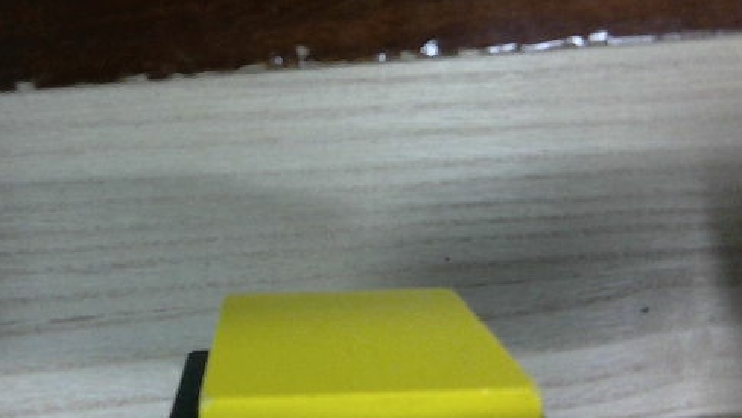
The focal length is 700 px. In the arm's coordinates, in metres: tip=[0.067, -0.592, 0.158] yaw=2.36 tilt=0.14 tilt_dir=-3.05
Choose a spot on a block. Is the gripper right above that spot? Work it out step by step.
Block: at (365, 389)
Going straight down, the gripper lands at: (314, 329)
Gap right in the image ≈ -0.004 m
Gap up in the image ≈ 0.018 m (measured parallel to the ground, though from here the point appears below the landing spot)
Image right, in the arm's axes = (cos(yaw), sin(yaw)) = (cos(2.36), sin(2.36)) = (-0.710, 0.704)
Image up, in the arm's axes = (-sin(yaw), cos(yaw)) = (-0.704, -0.710)
Move = gap right * image right + gap up * image up = -0.004 * (-0.710, 0.704) + 0.018 * (-0.704, -0.710) = (-0.010, -0.016) m
Goal = tip + move = (0.067, -0.592) + (-0.010, -0.016) = (0.057, -0.608) m
Distance to move = sqrt((-0.010)^2 + (-0.016)^2) = 0.019 m
Lined up (within 0.02 m)? 0.019 < 0.02, so yes
